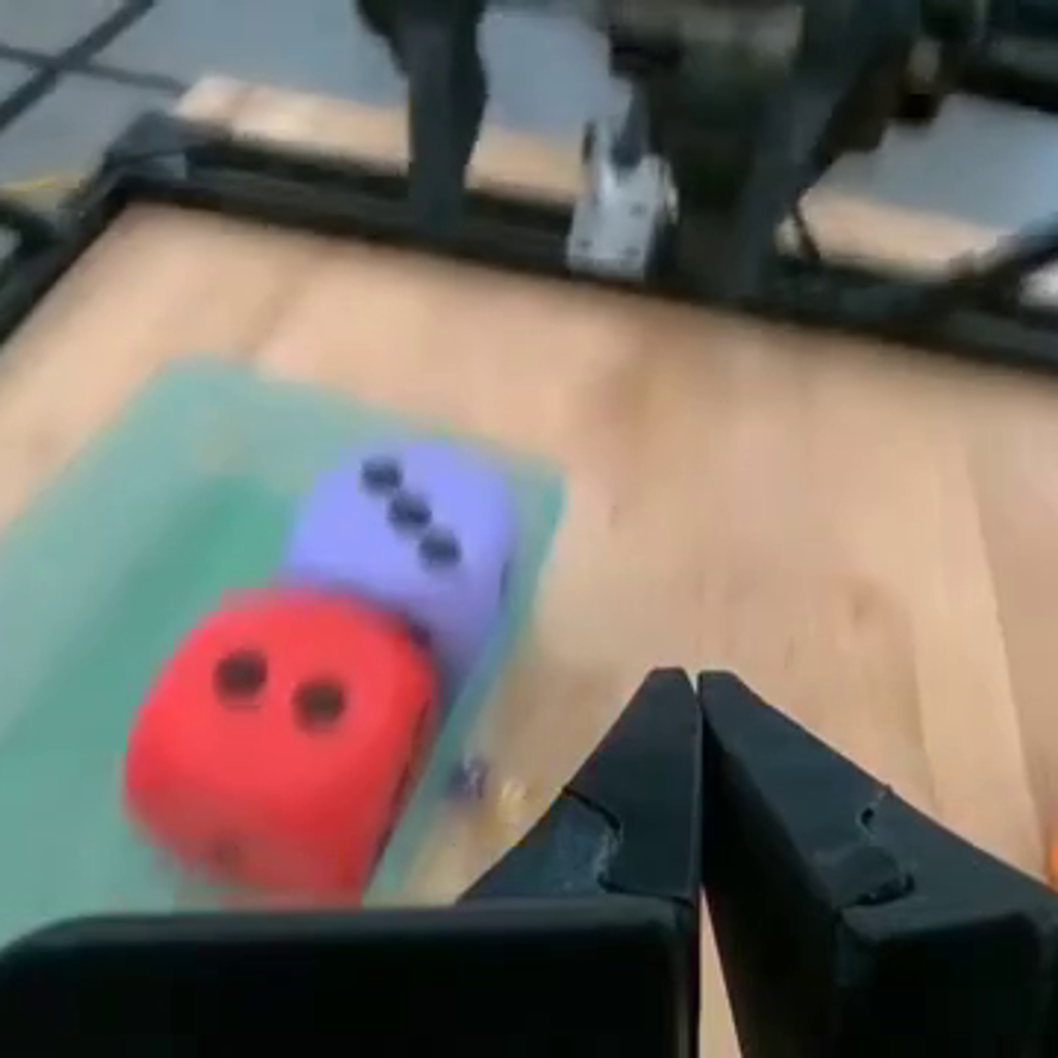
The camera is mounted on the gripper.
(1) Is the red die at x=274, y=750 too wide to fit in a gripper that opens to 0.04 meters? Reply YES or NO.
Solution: YES
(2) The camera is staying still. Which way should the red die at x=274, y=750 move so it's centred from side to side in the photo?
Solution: right
